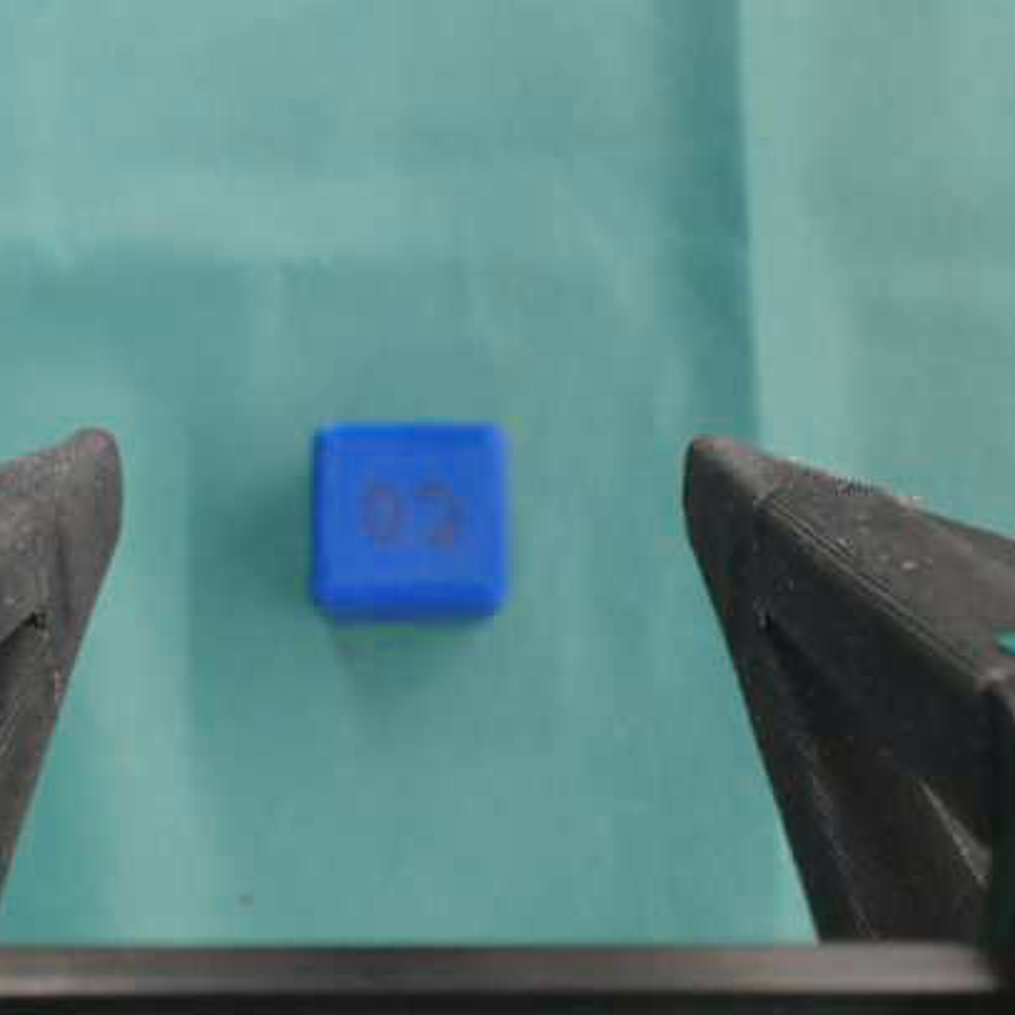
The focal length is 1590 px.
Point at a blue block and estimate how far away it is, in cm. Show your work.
Location: (410, 517)
Edge pixels: (310, 522), (507, 522)
Span in pixels = 507 − 310 = 197 px
Physical span ≈ 4.0 cm
Distance from the camera = focal length × physical span / span in pixels = 1590 × 4.0 / 197 = 32.3 cm
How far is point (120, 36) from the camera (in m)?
0.383
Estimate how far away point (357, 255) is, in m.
0.374
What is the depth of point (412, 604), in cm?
32.1
